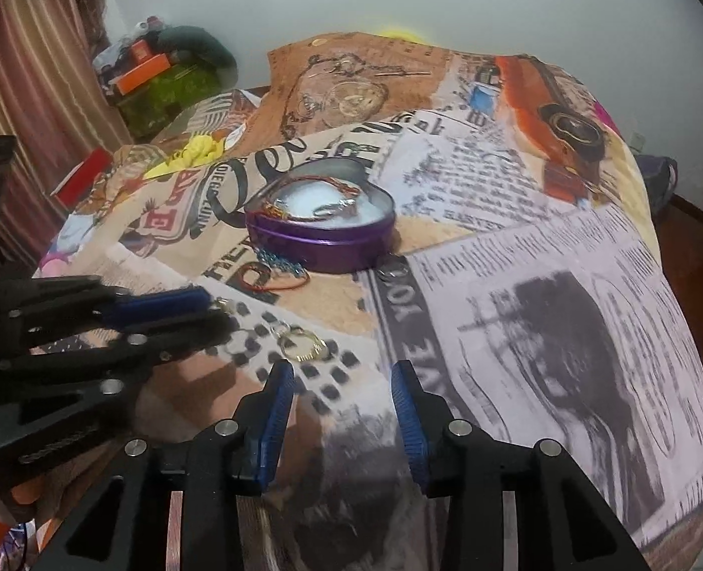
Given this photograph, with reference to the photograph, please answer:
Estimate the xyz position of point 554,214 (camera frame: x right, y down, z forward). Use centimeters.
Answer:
(16.8, -5.9, 21.2)

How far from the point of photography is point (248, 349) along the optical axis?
15.9 cm

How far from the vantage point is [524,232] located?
20.3 centimetres

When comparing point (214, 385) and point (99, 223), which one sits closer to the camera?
point (214, 385)

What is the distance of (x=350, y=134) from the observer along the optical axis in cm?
28.9

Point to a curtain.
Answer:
(14, 88)

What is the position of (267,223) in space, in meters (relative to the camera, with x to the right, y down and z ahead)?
(-0.053, -0.039, 0.188)

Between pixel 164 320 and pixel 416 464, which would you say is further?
pixel 164 320

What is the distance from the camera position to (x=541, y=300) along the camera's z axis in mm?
163

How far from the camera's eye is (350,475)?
104 millimetres

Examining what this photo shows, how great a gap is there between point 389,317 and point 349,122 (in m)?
0.435

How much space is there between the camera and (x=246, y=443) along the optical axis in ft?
0.234

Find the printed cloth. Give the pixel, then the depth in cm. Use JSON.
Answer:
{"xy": [524, 288], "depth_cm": 17.0}

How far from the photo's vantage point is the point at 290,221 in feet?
0.599

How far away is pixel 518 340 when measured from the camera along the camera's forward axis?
0.494 feet

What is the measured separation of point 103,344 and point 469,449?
247mm

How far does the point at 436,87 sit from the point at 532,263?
0.400 meters

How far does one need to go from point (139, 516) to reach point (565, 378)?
18.4 cm

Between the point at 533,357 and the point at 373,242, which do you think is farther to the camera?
the point at 373,242
